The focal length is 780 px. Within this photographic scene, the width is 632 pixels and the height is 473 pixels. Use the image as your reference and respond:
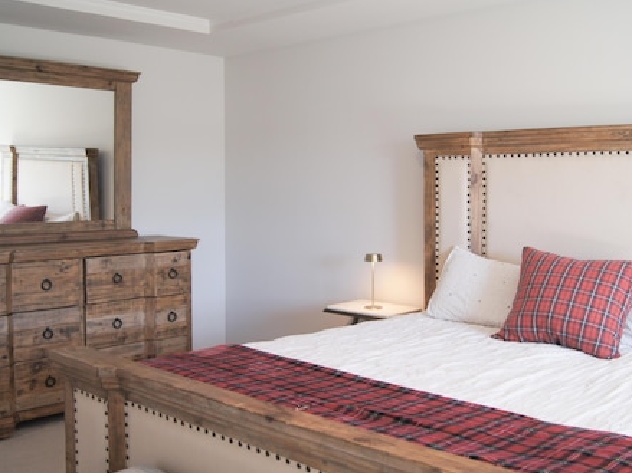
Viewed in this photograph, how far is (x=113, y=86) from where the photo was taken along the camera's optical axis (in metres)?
4.94

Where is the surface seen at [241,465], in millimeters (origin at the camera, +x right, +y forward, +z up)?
(-215, 2235, -657)

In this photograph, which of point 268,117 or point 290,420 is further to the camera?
point 268,117

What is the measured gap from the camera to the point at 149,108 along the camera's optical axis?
17.3 feet

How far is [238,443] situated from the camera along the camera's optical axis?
7.35 feet

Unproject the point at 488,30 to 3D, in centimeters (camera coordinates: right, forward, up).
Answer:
(89, 400, 105)

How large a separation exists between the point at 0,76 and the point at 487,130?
268 cm

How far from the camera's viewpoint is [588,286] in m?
3.12

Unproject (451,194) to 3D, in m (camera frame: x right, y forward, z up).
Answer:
(0.71, 4.08, 0.22)

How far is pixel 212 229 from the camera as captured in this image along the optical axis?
5626 millimetres

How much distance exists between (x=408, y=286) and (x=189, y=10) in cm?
199

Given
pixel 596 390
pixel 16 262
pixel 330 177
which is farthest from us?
pixel 330 177

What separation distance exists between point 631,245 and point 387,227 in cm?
150

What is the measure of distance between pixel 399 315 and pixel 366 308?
326mm

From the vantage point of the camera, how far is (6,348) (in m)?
4.07

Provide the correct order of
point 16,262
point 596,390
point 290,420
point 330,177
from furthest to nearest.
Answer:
point 330,177, point 16,262, point 596,390, point 290,420

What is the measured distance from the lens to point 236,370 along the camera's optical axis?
9.00ft

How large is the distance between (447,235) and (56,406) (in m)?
2.31

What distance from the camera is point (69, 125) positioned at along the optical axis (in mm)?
4764

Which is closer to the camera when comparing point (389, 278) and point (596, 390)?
point (596, 390)

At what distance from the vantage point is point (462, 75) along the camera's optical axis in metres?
4.14

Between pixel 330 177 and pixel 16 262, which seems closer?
pixel 16 262
